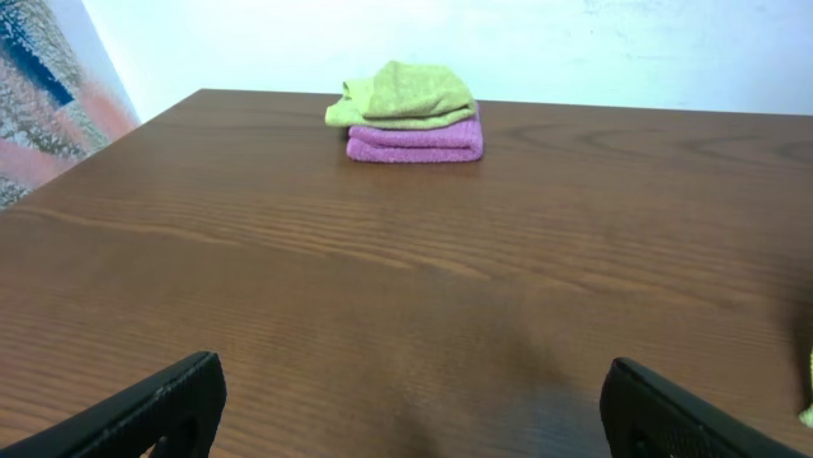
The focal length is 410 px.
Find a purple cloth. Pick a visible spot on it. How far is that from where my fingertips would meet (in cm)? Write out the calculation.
Where the fingertips would meet: pixel (404, 375), depth: about 9.5 cm
Purple cloth: pixel (450, 144), depth: about 44.2 cm
Ahead = object depth - fingertip depth = 44.2 - 9.5 = 34.7 cm
Right of the fingertips: about 4.5 cm
Down from the fingertips: about -12.5 cm
Straight-line distance = sqrt(ahead^2 + right^2 + down^2) = sqrt(34.7^2 + 4.5^2 + (-12.5)^2) = 37.2 cm
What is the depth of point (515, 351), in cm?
26.9
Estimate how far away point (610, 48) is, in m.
0.530
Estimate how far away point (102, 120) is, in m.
0.749
